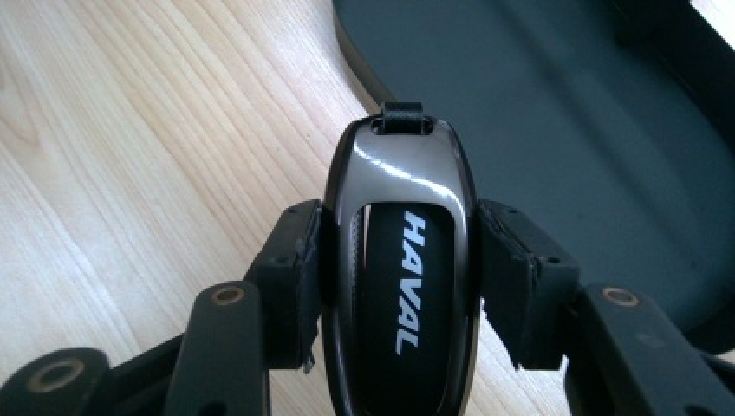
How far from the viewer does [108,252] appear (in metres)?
0.198

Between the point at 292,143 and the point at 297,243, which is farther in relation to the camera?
the point at 292,143

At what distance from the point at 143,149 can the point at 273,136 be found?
72 mm

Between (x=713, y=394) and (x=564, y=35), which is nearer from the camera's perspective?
(x=713, y=394)

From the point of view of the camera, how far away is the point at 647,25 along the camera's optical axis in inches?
8.06

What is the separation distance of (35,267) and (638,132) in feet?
1.112

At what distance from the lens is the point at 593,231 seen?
20.6 centimetres

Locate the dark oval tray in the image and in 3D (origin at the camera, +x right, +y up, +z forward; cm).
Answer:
[555,104], at (10.8, 5.9, 21.5)

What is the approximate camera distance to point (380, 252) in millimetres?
83

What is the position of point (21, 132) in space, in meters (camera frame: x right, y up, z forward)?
(-0.190, 0.041, 0.206)

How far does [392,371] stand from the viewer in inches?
3.28

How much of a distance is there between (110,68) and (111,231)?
93mm

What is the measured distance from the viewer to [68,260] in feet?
0.648

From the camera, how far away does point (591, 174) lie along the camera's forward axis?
0.210 metres

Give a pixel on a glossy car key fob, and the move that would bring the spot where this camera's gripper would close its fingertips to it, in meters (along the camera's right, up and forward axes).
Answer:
(403, 260), offset (-0.001, -0.005, -0.030)

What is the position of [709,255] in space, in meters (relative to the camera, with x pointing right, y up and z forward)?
(0.189, -0.026, 0.206)

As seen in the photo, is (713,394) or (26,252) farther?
(26,252)

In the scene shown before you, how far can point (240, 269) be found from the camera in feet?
0.653

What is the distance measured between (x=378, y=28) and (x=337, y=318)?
187mm
